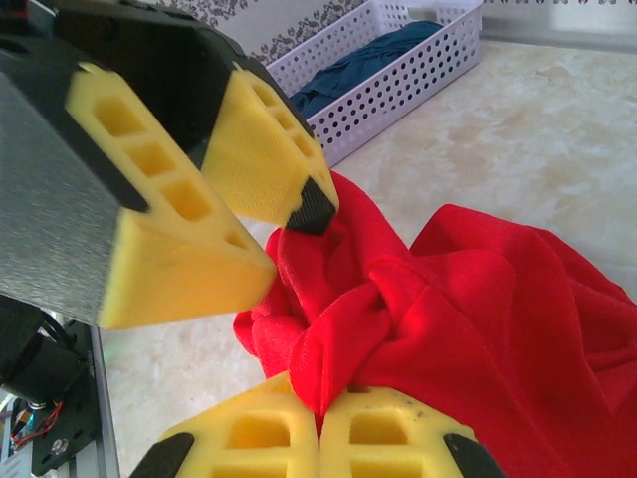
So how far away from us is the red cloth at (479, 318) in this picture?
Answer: The camera is 0.108 meters from the red cloth at (479, 318).
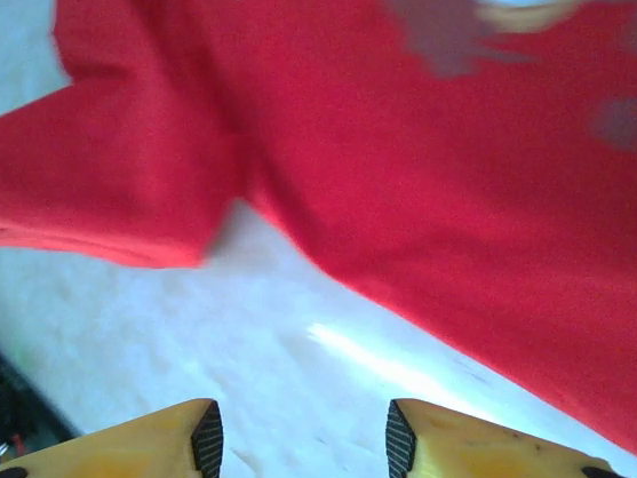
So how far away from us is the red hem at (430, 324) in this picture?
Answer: The camera is 0.177 meters from the red hem at (430, 324).
